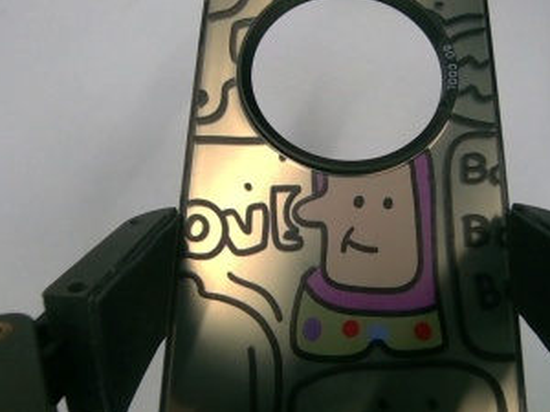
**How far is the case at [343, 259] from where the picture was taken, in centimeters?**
8.4 cm.

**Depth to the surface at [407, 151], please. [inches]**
3.5 in.

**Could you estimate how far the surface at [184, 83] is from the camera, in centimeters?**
21.1 cm.

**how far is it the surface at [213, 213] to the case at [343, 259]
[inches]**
1.2 in.

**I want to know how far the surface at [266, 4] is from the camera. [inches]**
4.0 in.

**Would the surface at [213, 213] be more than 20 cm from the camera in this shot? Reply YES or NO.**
NO.

